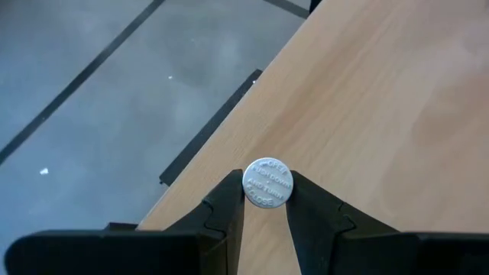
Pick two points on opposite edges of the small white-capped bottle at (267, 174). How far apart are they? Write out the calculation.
True size ≈ 1.9 cm
Endpoints: (267, 157), (267, 208)
Size in pixels = 208 - 157 = 51 px
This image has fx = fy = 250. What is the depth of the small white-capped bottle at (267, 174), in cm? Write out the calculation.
Distance from the camera = focal length · true size / size in pixels = 250 · 1.9 / 51 = 9.3 cm
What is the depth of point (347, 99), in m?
0.18
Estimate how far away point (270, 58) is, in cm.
139.6
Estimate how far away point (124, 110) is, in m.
1.38
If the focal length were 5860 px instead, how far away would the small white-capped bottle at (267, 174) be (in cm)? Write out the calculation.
Distance from the camera = focal length · true size / size in pixels = 5860 · 1.9 / 51 = 218.3 cm
